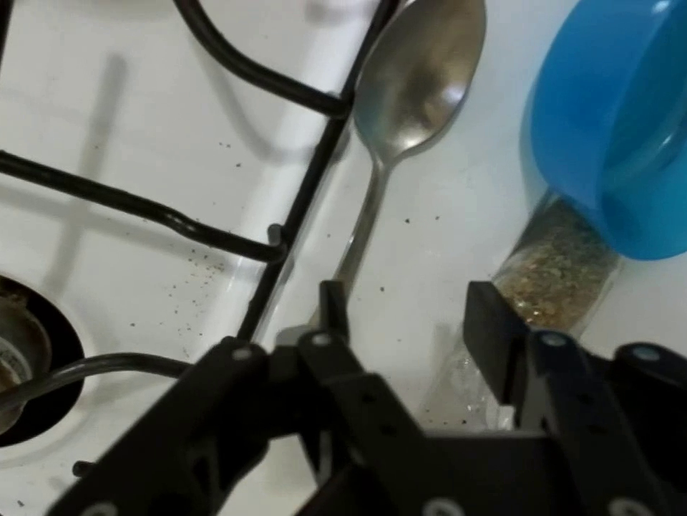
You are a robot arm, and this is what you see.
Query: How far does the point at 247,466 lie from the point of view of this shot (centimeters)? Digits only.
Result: 11.6
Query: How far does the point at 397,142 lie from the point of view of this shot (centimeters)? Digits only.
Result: 20.9
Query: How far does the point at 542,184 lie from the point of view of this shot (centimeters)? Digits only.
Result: 24.3
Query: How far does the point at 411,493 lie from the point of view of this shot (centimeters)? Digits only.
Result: 7.2
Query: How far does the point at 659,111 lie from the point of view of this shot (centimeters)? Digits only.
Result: 24.9
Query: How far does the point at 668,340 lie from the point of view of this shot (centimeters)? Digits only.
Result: 30.6
